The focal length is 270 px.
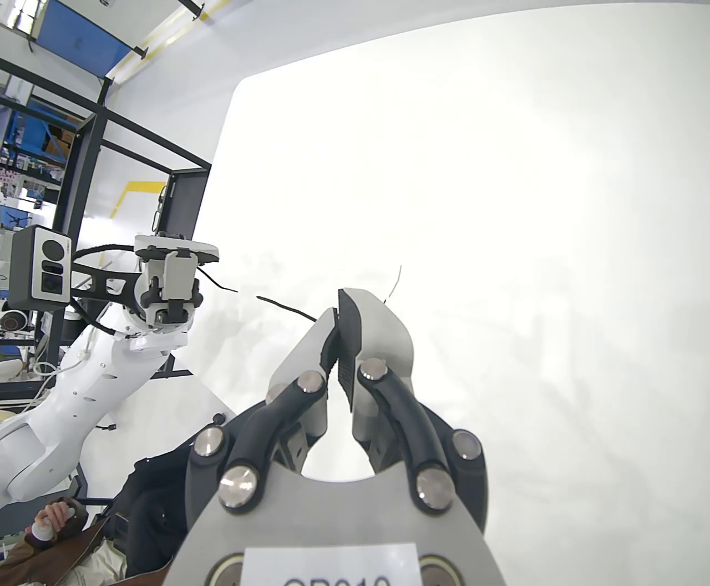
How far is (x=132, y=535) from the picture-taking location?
0.716 meters

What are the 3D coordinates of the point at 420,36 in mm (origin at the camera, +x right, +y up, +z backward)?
(94, 342, -325)

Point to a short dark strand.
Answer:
(215,283)

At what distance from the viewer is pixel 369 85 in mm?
360

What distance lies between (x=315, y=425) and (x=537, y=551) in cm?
27.6

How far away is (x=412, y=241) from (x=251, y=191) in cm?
32.6

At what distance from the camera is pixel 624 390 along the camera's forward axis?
0.193m

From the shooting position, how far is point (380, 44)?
359mm

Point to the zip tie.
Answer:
(288,307)

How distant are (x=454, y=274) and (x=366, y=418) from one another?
22.3 centimetres

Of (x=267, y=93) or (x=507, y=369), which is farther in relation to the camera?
(x=267, y=93)

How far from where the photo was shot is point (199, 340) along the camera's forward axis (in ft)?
1.646

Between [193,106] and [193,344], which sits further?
[193,106]

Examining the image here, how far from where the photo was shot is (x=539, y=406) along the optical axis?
22.3 cm

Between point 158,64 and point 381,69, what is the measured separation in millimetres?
3381

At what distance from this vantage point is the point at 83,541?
0.754 meters

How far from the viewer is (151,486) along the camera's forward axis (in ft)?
2.522

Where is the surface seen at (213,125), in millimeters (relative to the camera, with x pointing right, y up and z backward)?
(-899, 1101, -1665)

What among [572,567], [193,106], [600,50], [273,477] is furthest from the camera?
[193,106]
